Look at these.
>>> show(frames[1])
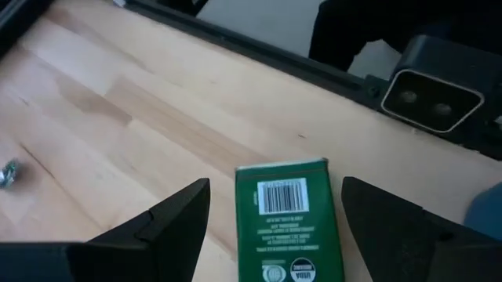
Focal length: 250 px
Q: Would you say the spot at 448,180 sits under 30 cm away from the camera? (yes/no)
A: Yes
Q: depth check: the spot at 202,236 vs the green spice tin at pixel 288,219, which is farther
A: The green spice tin at pixel 288,219
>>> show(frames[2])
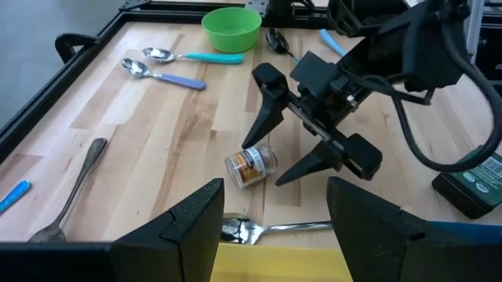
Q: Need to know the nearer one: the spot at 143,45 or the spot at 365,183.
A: The spot at 365,183
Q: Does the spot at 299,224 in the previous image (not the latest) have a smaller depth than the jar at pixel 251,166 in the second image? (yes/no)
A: Yes
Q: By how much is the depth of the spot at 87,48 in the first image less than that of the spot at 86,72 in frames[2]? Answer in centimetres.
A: 19.3 cm
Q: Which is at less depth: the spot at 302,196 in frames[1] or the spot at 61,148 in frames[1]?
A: The spot at 302,196 in frames[1]
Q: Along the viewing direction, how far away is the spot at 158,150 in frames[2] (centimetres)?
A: 35.5 cm
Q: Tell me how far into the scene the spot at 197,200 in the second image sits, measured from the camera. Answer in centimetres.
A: 8.3 cm
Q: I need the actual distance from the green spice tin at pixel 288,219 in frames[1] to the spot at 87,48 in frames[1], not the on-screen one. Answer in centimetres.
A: 28.6 cm
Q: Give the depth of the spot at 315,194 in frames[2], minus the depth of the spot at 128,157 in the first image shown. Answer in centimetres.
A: 9.3 cm
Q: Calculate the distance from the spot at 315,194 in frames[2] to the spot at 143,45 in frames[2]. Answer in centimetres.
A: 46.3 cm
